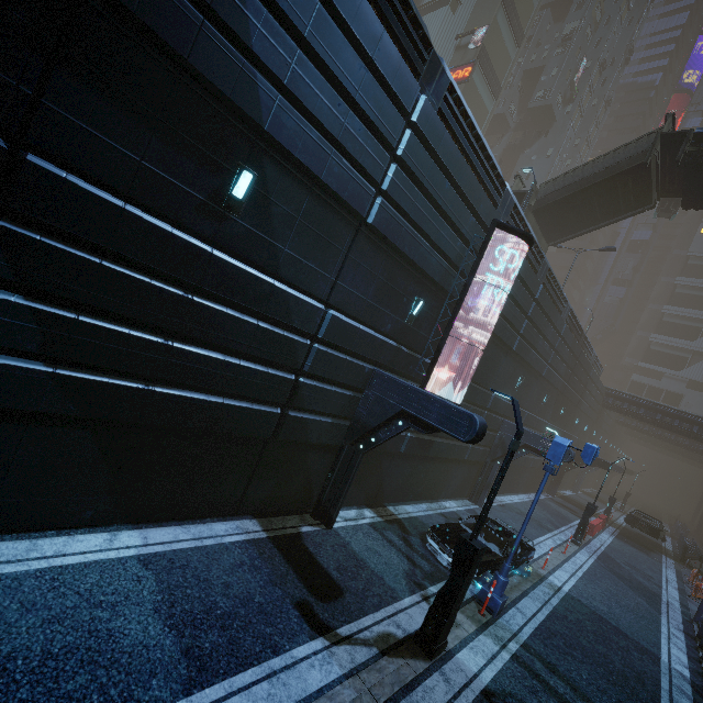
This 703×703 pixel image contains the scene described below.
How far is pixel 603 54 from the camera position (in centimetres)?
4466

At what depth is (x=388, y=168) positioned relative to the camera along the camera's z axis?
8.99 m

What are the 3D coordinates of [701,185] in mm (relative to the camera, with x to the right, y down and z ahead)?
(18164, -8640, 18250)

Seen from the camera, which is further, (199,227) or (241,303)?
(241,303)

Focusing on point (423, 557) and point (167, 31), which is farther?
point (423, 557)

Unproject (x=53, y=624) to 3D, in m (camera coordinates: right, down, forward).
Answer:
(-4.21, 3.85, 4.96)

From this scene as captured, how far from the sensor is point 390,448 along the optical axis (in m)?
12.7

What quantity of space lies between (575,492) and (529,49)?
57.1 meters

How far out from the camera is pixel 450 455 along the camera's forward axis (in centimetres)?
1634

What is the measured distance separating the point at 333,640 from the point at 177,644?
9.31ft

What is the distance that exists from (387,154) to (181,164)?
16.1ft

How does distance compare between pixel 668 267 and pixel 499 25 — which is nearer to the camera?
pixel 499 25

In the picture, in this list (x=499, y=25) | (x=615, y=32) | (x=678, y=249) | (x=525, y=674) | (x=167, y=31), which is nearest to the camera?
(x=167, y=31)

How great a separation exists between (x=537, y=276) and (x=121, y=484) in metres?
18.9

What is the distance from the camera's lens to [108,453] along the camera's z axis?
6648 mm

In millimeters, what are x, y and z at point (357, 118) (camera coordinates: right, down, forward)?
(136, -5240, 7891)

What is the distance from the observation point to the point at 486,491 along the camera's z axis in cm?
1922

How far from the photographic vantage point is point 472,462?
62.3 feet

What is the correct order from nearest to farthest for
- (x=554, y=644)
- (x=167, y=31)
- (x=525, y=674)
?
(x=167, y=31) → (x=525, y=674) → (x=554, y=644)

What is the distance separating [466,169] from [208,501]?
38.8ft

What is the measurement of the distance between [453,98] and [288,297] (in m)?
7.94

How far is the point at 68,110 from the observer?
16.3 ft

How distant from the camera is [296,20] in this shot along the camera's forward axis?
6.38 meters
